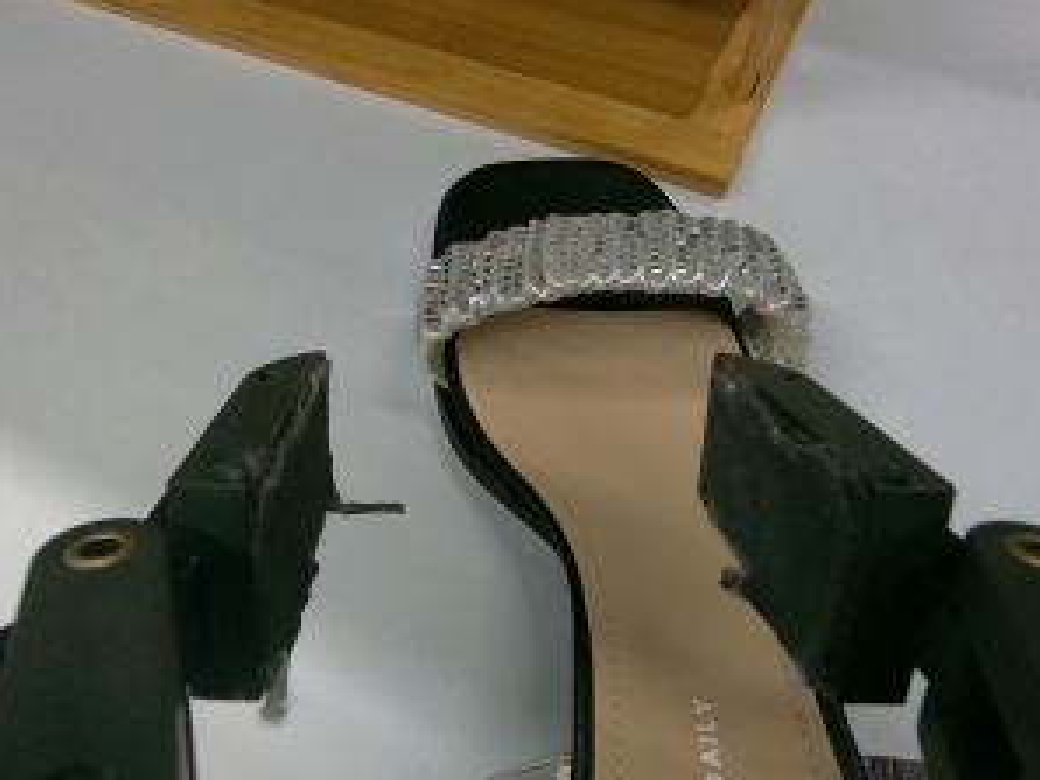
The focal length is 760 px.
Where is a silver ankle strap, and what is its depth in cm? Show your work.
Position in the image: (551, 260)
Opposite edges: (423, 303), (801, 285)
Size in the image = sqrt((801 - 423)^2 + (303 - 285)^2) = 378 px
Real size ≈ 9.3 cm
Depth = focal length * real size / size in the image = 760 * 9.3 / 378 = 18.7 cm
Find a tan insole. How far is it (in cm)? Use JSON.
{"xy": [583, 379], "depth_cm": 20.5}
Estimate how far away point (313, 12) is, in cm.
30.7
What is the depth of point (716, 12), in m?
0.29
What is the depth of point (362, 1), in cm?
30.8
